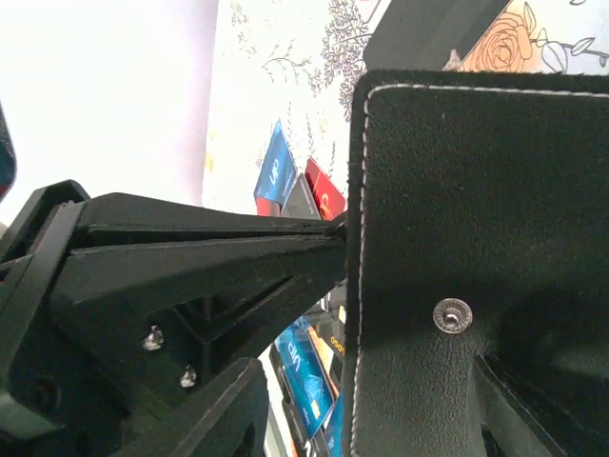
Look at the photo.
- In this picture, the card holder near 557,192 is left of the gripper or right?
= right
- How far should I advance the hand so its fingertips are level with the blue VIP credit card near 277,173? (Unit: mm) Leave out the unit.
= 221
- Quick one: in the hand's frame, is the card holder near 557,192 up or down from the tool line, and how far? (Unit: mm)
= 43 up
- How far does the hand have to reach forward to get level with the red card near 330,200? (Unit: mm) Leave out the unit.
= 149
